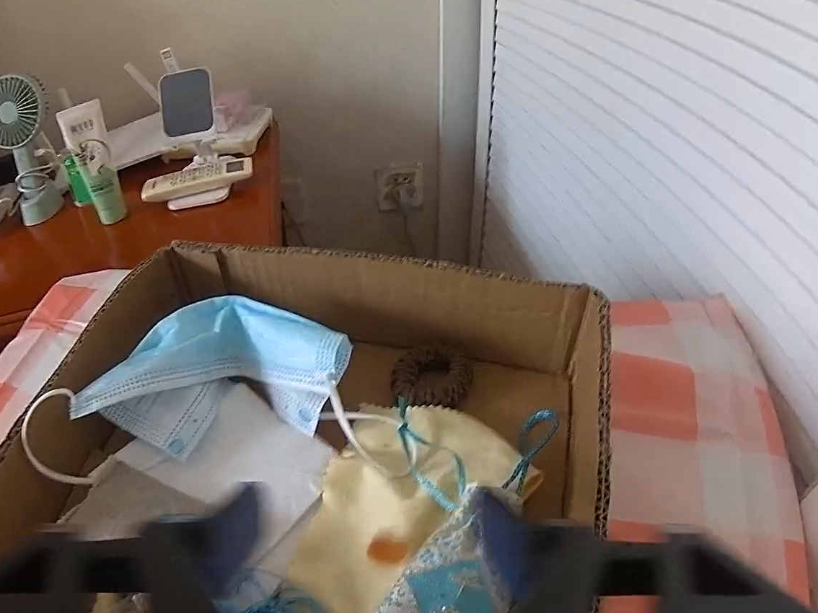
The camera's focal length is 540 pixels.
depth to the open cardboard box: 11.2 inches
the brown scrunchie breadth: 1.7 inches
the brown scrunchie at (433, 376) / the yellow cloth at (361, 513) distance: 3.6 inches
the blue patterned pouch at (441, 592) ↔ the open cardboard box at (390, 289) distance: 6.3 inches
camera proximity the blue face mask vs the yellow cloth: the yellow cloth
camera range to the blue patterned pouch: 7.3 inches
